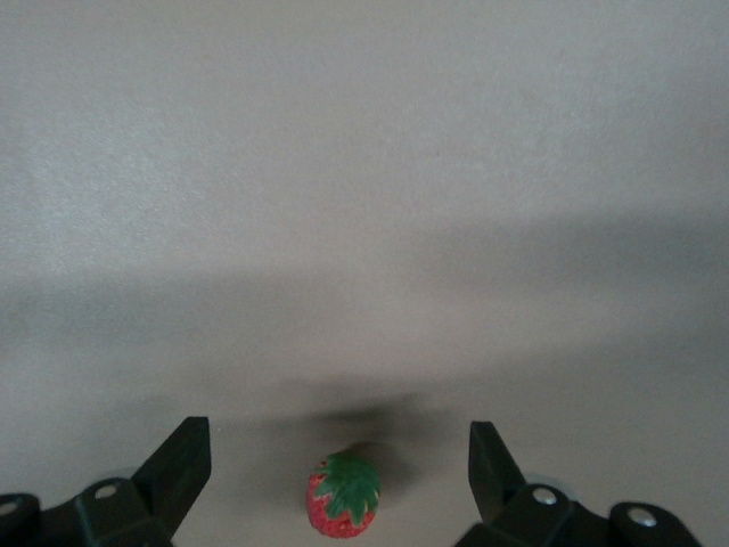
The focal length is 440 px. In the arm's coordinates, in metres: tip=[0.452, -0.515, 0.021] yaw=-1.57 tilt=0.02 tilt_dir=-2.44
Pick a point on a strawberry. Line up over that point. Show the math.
Strawberry: at (343, 495)
Spot straight below the gripper: (343, 414)
Error right in the picture ≈ 0.000 m
Error up in the picture ≈ -0.023 m
Picture right, in the arm's axes = (cos(yaw), sin(yaw)) = (cos(-1.57), sin(-1.57)) = (0.001, -1.000)
Picture up, in the arm's axes = (-sin(yaw), cos(yaw)) = (1.000, 0.001)
Move = error right · picture right + error up · picture up = 0.000 · (0.001, -1.000) + (-0.023) · (1.000, 0.001) = (-0.023, 0.000) m
Goal = tip + move = (0.452, -0.515) + (-0.023, 0.000) = (0.429, -0.515) m
Distance to move = √((-0.023)² + 0.000²) = 0.023 m
Lined up before moving (within 0.02 m)? 0.023 ≥ 0.02, so no
